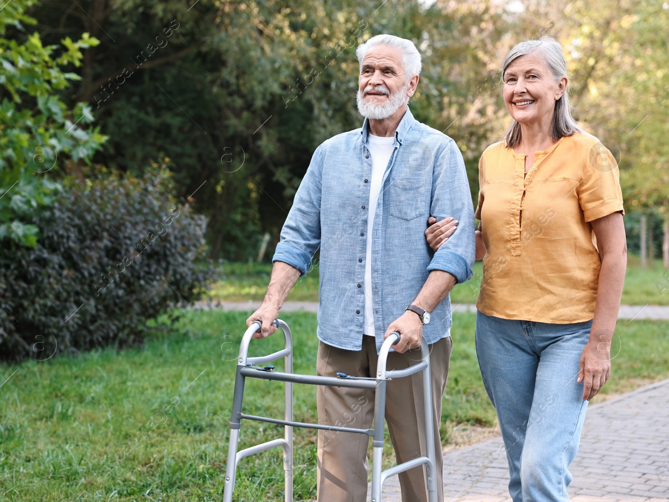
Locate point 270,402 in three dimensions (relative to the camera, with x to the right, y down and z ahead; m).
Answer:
(-0.53, 1.25, 6.33)

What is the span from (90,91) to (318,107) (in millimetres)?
5093

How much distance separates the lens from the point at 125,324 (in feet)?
28.5

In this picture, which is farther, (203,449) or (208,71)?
(208,71)

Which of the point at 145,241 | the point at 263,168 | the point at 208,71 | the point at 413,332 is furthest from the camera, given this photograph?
the point at 263,168

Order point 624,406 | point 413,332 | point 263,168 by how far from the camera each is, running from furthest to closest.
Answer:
point 263,168, point 624,406, point 413,332

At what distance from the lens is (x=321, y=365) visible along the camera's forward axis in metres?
3.24

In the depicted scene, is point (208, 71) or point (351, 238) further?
point (208, 71)

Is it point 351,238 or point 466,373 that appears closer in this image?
point 351,238

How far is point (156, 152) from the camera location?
18.8m

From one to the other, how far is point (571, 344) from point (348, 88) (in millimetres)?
13895

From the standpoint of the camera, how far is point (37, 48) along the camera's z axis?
6847 mm

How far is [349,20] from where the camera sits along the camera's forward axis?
50.5 ft

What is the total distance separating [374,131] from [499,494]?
8.17 ft

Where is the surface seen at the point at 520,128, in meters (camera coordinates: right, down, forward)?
(0.77, -0.51, 3.19)

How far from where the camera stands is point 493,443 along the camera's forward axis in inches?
223

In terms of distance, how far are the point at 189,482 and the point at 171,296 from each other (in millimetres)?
4827

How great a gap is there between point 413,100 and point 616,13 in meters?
11.5

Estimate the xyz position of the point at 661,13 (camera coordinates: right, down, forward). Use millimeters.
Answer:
(8556, -6219, 20240)

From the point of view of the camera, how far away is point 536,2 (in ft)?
74.0

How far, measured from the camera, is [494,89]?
19234 millimetres

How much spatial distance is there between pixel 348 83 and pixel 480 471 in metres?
12.2

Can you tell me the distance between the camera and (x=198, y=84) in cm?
1858
